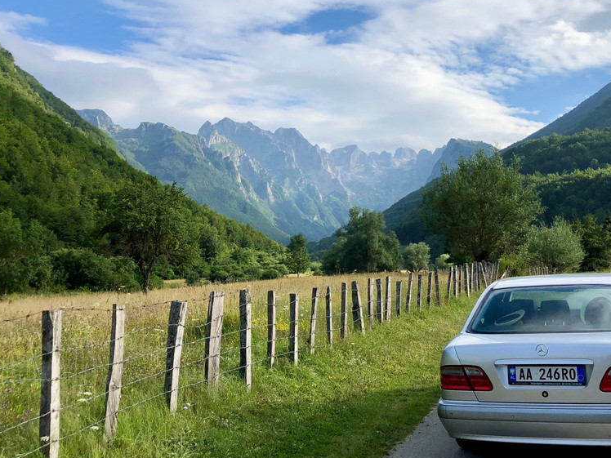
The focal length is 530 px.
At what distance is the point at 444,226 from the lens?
35352mm

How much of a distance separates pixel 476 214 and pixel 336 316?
74.6 ft

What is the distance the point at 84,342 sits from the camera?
8.93 metres

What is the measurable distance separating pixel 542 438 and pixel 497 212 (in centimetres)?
3078

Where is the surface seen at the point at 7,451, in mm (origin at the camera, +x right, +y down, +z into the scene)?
(-2628, 1963, 5083)

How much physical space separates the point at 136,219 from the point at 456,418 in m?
35.7

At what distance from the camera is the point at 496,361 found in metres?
4.70

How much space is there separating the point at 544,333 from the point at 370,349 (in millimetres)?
6193

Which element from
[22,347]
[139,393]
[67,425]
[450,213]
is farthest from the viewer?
[450,213]

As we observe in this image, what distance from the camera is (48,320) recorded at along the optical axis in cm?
490

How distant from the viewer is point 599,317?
504 centimetres

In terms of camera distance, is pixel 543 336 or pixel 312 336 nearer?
pixel 543 336

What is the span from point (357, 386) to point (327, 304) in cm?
254

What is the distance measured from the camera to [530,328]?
5144 mm

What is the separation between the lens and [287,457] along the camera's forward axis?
566 cm

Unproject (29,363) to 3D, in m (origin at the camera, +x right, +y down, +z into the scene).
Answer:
(-3.65, 1.78, 7.51)

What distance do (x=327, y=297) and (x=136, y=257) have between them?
3357 centimetres

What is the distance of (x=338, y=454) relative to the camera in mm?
5728

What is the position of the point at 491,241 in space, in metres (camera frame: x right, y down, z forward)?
(12.34, 0.83, 34.02)

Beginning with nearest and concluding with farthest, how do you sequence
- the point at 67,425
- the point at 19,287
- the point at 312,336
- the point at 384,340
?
the point at 67,425 < the point at 312,336 < the point at 384,340 < the point at 19,287

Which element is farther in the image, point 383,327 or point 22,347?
point 383,327

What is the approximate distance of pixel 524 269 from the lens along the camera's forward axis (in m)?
35.5
